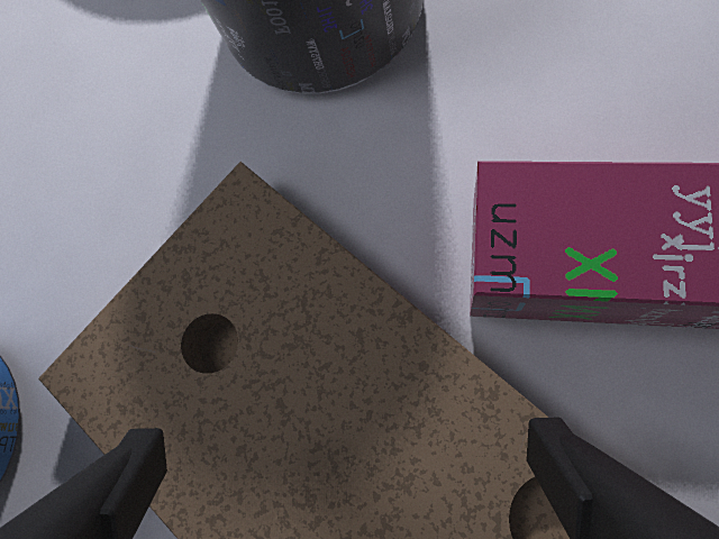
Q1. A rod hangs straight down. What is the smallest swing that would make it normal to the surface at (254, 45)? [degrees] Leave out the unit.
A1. 90

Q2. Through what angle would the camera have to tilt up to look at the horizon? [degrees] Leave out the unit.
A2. 73

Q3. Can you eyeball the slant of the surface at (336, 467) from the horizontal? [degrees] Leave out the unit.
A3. 0

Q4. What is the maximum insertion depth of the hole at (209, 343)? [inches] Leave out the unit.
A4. 0.6

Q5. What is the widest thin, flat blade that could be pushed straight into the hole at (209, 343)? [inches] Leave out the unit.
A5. 0.7

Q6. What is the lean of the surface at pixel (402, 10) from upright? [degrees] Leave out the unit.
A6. 0

